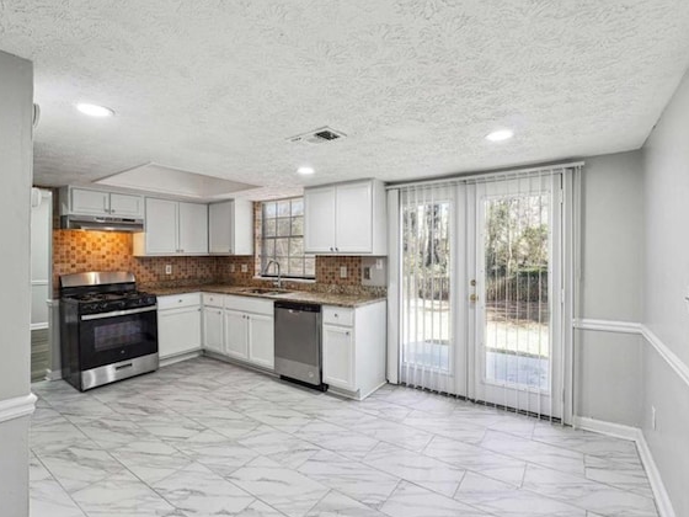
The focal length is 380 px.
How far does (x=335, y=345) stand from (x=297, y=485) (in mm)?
1541

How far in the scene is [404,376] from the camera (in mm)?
3978

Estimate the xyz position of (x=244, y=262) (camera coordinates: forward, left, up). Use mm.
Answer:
(5577, 1479, -66)

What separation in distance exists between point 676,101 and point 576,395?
2233 mm

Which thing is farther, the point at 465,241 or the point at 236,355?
the point at 236,355

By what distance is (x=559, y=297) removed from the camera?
3126 millimetres

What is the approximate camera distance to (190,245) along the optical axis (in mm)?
5189

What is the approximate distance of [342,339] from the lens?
3656 mm

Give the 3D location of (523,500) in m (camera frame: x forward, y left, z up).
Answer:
(2.15, -1.00, -1.36)

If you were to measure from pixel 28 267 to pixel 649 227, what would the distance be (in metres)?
3.44

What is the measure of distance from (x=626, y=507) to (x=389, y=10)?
8.83 ft

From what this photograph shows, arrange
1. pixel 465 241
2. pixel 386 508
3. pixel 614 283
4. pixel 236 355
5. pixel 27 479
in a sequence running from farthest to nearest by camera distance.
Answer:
1. pixel 236 355
2. pixel 465 241
3. pixel 614 283
4. pixel 386 508
5. pixel 27 479

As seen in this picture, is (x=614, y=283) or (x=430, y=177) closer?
(x=614, y=283)

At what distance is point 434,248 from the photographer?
3753 millimetres

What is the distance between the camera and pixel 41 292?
171 inches

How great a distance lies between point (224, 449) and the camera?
2.66 metres

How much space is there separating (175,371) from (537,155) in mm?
4315

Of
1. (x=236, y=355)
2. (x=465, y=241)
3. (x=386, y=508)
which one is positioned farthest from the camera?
(x=236, y=355)

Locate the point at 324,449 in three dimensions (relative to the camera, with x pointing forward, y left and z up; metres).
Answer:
(2.68, 0.15, -1.35)

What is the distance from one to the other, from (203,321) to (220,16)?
437 cm

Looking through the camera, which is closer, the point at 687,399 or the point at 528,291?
the point at 687,399

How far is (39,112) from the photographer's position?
6.49ft

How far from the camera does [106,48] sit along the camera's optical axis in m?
1.39
